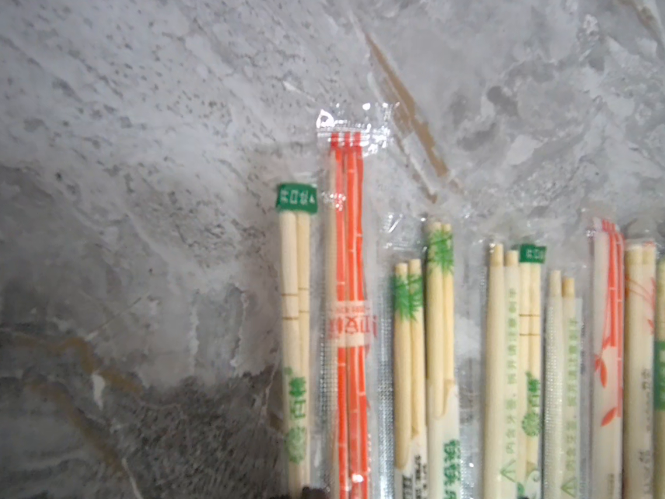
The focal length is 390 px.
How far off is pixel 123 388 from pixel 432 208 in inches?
3.92

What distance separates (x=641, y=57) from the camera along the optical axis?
0.183 metres

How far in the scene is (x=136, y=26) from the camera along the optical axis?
0.306ft

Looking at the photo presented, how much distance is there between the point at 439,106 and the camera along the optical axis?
0.133m

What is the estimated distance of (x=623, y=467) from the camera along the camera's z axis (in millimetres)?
160

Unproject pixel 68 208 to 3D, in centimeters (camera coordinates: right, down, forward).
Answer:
(-5.9, -0.8, 8.3)

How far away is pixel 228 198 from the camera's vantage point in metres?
0.099

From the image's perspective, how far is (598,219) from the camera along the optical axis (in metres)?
0.161

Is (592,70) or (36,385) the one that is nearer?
(36,385)

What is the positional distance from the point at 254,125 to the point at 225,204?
0.021m

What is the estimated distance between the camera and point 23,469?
0.074 m

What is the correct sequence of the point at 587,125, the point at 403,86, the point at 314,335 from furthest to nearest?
the point at 587,125 → the point at 403,86 → the point at 314,335

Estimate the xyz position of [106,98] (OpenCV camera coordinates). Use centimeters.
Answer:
(-5.2, -3.2, 8.9)

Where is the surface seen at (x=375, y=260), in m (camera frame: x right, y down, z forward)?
(0.012, 0.004, 0.117)

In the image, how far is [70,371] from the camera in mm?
80

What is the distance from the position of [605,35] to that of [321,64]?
0.417ft

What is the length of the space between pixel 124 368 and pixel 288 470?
0.151 ft

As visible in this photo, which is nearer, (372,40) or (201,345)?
(201,345)

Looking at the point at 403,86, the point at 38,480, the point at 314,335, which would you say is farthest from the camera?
the point at 403,86

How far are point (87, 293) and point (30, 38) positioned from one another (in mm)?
53

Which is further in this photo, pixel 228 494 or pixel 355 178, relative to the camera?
pixel 355 178

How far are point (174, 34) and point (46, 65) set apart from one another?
0.029m

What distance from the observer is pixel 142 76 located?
93mm
